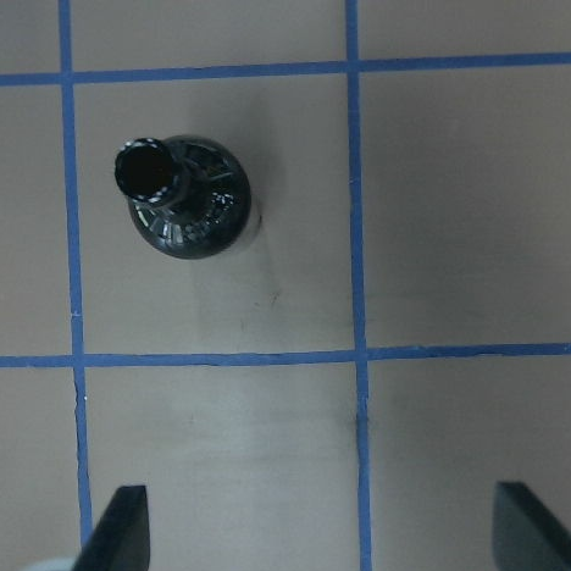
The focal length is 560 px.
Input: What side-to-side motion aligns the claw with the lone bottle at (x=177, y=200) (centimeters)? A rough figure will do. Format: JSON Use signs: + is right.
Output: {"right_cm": -5}
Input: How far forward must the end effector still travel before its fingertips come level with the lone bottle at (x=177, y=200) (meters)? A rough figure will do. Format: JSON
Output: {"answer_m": 0.09}
